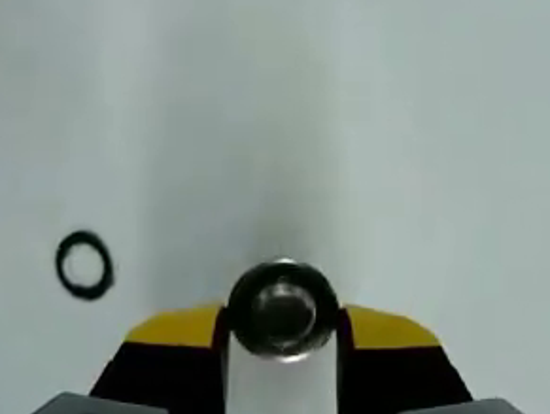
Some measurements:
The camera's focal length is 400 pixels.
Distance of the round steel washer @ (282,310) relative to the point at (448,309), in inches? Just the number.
4.1
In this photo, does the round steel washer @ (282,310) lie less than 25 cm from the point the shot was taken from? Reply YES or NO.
YES
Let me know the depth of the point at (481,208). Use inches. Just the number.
7.5
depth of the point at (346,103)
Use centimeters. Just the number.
19.3
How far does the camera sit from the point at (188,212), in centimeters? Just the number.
19.0
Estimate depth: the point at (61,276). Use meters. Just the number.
0.188
